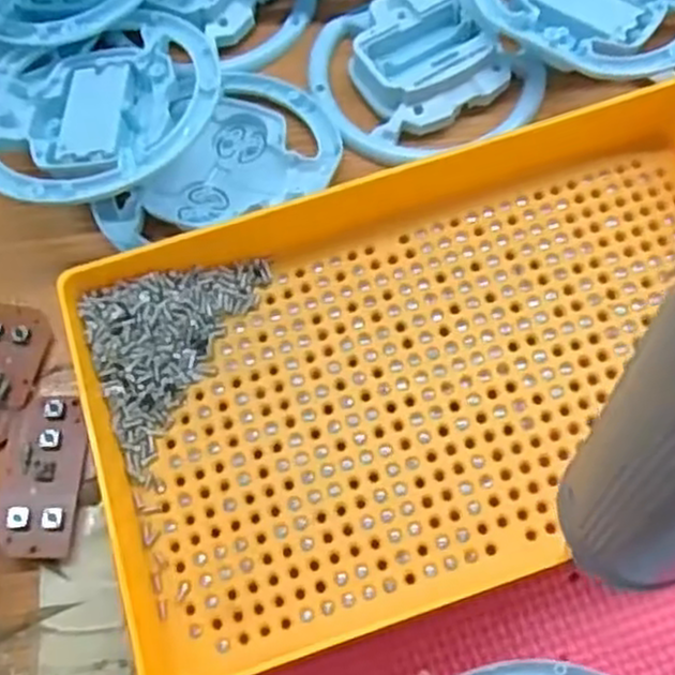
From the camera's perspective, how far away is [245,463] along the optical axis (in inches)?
10.83

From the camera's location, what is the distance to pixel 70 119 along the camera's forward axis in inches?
13.02

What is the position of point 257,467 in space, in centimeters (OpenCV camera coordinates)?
(-2.8, 4.5, 27.4)

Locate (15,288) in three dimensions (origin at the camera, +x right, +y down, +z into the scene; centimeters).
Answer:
(-13.3, -2.0, 32.9)

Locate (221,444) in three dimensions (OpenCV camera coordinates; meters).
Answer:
(-0.041, 0.037, 0.279)

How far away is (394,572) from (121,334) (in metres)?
0.125

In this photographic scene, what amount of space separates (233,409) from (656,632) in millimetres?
159

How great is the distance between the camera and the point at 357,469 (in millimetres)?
271

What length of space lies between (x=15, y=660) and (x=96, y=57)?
24.3 cm

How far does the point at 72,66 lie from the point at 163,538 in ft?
0.683

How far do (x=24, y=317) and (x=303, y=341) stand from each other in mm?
117

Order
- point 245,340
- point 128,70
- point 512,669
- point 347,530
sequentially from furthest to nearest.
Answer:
point 128,70 → point 245,340 → point 347,530 → point 512,669

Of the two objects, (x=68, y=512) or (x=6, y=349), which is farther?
(x=6, y=349)

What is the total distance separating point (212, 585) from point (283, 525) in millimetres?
30

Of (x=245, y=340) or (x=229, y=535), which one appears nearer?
(x=229, y=535)

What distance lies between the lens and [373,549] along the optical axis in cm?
26.0

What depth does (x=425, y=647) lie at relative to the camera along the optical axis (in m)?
0.257

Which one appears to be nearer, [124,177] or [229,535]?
[229,535]

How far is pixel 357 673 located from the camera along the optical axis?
255mm

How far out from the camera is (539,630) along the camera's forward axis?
258 millimetres

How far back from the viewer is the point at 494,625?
0.850 ft

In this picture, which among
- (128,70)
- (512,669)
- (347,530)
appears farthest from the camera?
(128,70)

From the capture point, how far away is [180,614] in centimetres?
25.6
